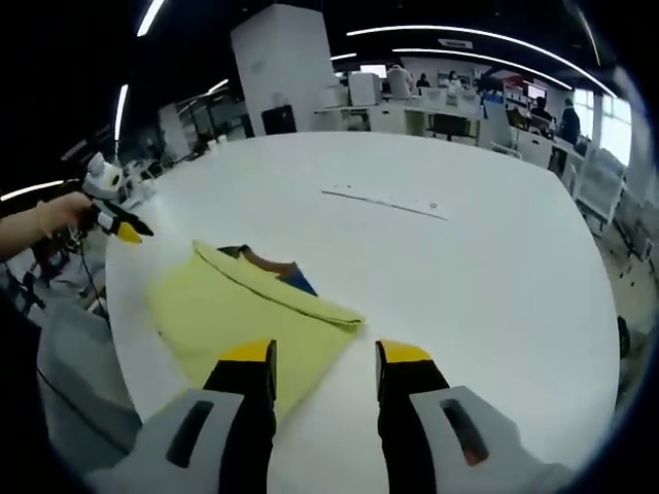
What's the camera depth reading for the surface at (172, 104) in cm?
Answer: 349.1 centimeters.
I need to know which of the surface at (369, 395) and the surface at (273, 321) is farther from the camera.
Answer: The surface at (273, 321).
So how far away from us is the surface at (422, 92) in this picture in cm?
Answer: 160.0 centimeters.
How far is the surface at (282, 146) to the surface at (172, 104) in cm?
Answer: 533.2 centimeters.
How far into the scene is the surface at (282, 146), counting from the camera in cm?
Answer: 95.4 centimeters.
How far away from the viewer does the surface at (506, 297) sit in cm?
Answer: 21.4 centimeters.
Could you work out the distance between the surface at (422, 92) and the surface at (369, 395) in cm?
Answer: 238.4 centimeters.
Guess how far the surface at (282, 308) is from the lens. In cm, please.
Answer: 27.0 centimeters.
